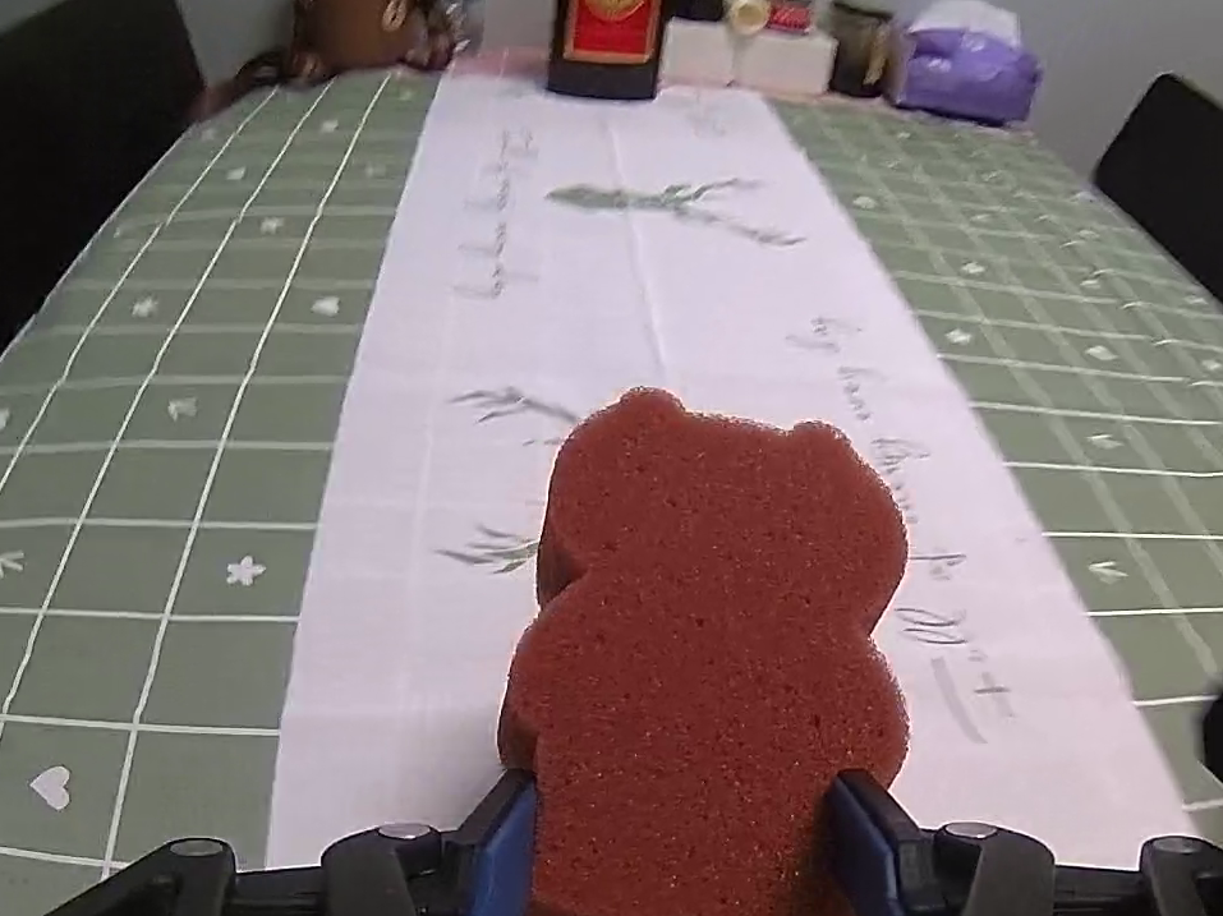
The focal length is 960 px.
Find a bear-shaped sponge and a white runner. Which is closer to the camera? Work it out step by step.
Bear-shaped sponge: at (694, 677), depth ≈ 15.8 cm
White runner: at (574, 256), depth ≈ 51.4 cm
Comparison: 15.8 < 51.4
Answer: bear-shaped sponge
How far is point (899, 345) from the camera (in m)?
0.493
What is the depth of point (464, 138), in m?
0.634
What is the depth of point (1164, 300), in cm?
62.3
